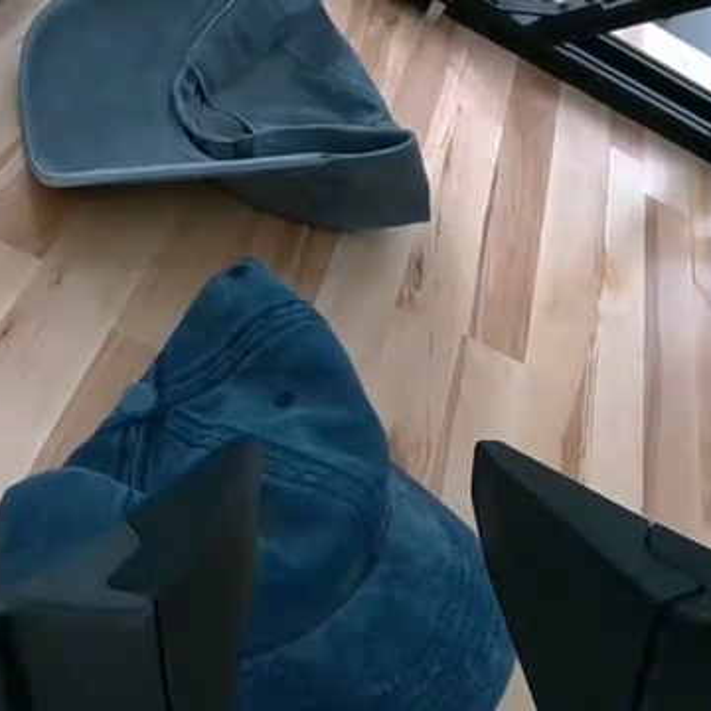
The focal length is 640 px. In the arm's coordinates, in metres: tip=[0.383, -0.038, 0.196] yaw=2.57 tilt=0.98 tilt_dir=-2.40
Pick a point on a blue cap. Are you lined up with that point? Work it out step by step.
Blue cap: at (279, 474)
Going straight down, the gripper lands at: (179, 651)
Gap right in the image ~ 0.017 m
Gap up in the image ~ 0.049 m
Image right, in the arm's axes = (cos(yaw), sin(yaw)) = (cos(2.57), sin(2.57)) = (-0.841, 0.541)
Image up, in the arm's axes = (-sin(yaw), cos(yaw)) = (-0.541, -0.841)
Move = gap right * image right + gap up * image up = 0.017 * (-0.841, 0.541) + 0.049 * (-0.541, -0.841) = (-0.041, -0.032) m
Target = tip + move = (0.383, -0.038) + (-0.041, -0.032) = (0.342, -0.070) m
Length of the move = sqrt((-0.041)**2 + (-0.032)**2) = 0.052 m
Lined up (within 0.02 m)? 0.052 >= 0.02, so no
